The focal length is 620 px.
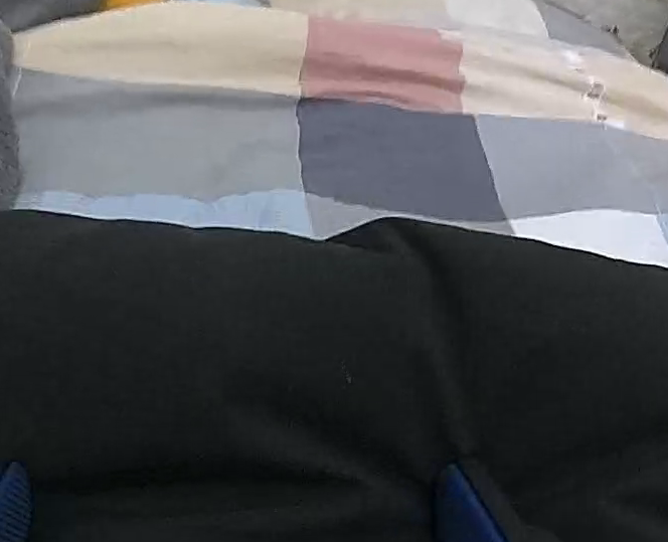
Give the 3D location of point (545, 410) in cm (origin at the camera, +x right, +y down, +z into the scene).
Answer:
(4.7, 3.0, 12.8)

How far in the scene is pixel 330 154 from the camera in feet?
1.678

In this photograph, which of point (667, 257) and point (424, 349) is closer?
point (424, 349)

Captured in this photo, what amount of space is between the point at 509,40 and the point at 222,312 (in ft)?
2.390

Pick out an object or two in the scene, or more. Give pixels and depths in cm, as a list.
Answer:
- checked quilt [389,143]: 54.4 cm
- large black padded garment [238,364]: 11.6 cm

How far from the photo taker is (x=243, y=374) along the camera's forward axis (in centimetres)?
11.5

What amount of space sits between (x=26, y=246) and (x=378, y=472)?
0.286ft

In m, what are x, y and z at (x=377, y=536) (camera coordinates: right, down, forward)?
(0.010, 0.050, 0.111)

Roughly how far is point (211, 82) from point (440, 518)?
0.491 metres

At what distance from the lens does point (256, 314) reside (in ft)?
0.400

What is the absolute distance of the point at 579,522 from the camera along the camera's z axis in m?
0.118

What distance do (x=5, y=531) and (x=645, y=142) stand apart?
75.7cm

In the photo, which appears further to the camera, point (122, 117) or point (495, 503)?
point (122, 117)

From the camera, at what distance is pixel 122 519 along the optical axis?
10.6 cm

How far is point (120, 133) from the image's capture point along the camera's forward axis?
0.463m

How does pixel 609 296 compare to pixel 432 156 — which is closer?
pixel 609 296

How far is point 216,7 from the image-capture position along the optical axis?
0.569 metres

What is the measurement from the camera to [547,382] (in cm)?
12.9
